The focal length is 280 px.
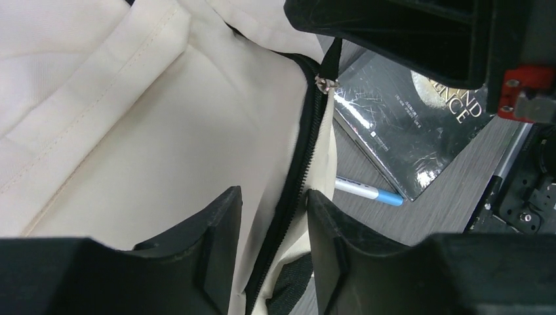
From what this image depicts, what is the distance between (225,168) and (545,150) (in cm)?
36.4

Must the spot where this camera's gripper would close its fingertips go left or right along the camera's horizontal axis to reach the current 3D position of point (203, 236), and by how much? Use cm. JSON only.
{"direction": "left", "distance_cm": 1.8}

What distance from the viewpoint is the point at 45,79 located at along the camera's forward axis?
0.565 ft

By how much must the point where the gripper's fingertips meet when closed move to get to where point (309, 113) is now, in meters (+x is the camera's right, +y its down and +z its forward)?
(0.019, -0.041, -0.004)

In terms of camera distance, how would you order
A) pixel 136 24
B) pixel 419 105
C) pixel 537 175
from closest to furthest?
pixel 136 24 < pixel 419 105 < pixel 537 175

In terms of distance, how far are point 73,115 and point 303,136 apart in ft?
0.483

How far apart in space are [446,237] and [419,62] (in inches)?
2.81

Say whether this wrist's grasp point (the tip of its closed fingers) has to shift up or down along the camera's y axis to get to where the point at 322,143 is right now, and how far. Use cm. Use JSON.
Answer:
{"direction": "up", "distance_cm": 2.6}

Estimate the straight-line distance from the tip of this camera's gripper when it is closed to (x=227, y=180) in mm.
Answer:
72

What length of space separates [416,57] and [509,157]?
0.338 m

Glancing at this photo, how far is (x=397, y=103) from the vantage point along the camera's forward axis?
0.284 meters

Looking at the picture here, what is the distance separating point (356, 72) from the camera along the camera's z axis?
27.6cm

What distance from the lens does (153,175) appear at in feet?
0.650

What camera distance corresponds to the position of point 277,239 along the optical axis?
152 millimetres

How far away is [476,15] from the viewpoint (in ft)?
0.206

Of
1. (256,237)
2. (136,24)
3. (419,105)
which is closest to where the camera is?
(256,237)

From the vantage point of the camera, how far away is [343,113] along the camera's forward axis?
0.277 m

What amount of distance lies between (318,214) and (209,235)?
0.041 meters

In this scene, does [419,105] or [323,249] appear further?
[419,105]

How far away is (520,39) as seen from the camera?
0.053 m

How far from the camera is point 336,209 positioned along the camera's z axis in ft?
0.357

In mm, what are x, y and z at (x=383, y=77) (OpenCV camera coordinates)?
(105, -80, 280)

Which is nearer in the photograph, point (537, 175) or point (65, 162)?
point (65, 162)

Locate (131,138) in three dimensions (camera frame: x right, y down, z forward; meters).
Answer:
(-0.101, -0.014, 0.195)

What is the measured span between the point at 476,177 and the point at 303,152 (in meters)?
0.286

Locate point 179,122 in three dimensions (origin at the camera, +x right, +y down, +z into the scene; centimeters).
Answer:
(-7.1, -2.6, 20.5)

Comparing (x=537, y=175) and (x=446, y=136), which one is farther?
(x=537, y=175)
